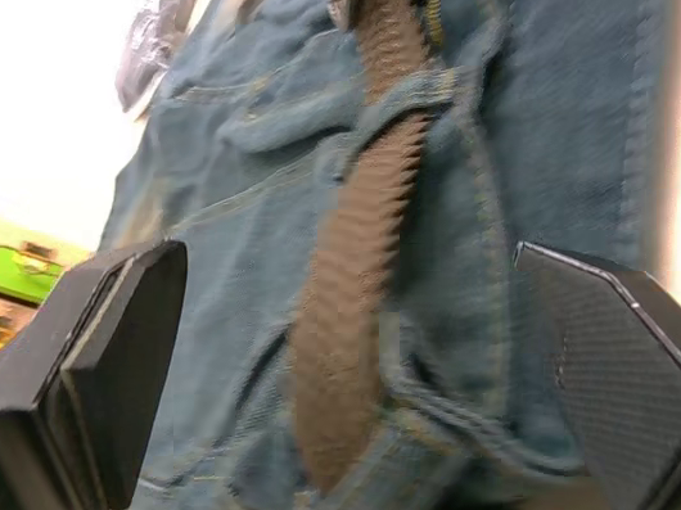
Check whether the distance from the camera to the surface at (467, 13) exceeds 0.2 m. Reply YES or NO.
NO
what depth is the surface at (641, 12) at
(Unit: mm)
120 mm.
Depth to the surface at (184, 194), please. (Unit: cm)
Close to 31.8 cm.
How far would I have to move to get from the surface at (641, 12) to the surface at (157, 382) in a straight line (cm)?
Somewhere around 13.3 cm.
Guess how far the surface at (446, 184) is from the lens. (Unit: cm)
I'd say 13.8 cm.
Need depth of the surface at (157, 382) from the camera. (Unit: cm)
Roughly 8.1 cm.
